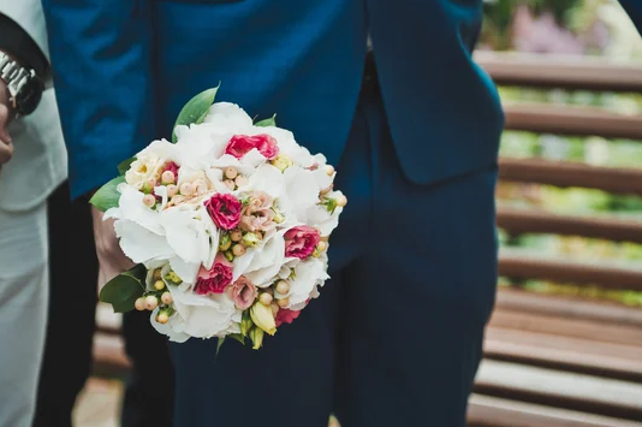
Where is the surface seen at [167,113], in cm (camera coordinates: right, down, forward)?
(-23, -15, 140)

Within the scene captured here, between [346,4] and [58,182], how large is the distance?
0.67 meters

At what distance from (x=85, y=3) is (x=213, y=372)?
57 centimetres

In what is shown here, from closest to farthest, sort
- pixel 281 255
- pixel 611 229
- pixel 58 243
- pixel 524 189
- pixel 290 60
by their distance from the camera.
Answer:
1. pixel 281 255
2. pixel 290 60
3. pixel 58 243
4. pixel 611 229
5. pixel 524 189

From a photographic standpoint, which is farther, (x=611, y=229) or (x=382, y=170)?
(x=611, y=229)

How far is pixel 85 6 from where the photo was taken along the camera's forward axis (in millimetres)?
1326

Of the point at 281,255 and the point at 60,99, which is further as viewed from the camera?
the point at 60,99

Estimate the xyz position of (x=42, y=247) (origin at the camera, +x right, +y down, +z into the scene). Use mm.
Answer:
(-488, 59, 1660)

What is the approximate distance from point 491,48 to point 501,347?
2.92m

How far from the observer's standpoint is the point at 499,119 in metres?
1.57

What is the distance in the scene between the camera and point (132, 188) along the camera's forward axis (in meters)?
1.17

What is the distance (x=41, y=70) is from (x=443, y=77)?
0.64m

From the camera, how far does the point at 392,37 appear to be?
4.51ft

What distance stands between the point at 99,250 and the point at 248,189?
0.33 meters

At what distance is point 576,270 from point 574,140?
1914mm

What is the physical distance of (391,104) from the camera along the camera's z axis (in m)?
1.39

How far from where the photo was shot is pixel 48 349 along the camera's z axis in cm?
218

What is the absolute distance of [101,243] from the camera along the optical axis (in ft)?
4.45

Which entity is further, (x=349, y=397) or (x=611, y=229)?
(x=611, y=229)

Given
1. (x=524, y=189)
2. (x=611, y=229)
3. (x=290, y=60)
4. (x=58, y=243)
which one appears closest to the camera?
(x=290, y=60)

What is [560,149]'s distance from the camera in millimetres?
4550

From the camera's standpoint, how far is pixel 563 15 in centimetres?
516

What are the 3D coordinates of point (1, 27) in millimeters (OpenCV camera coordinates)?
(-494, -289, 1471)
